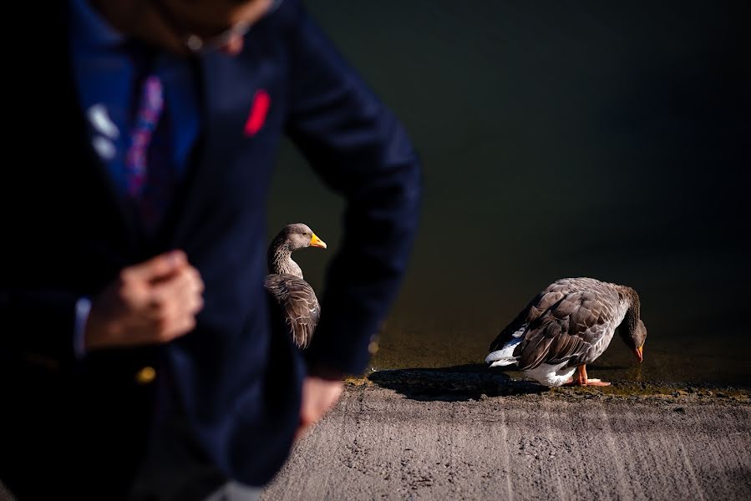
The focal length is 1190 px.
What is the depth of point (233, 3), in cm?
161.8
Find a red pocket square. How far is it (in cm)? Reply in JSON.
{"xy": [257, 113], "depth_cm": 181.1}
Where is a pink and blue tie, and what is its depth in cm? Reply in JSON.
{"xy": [149, 157], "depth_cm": 175.2}
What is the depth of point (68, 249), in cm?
175.2
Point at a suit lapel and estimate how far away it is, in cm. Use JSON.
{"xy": [83, 139], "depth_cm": 167.2}
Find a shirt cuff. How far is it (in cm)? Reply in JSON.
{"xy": [81, 327], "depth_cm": 171.9}
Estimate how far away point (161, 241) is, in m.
1.772
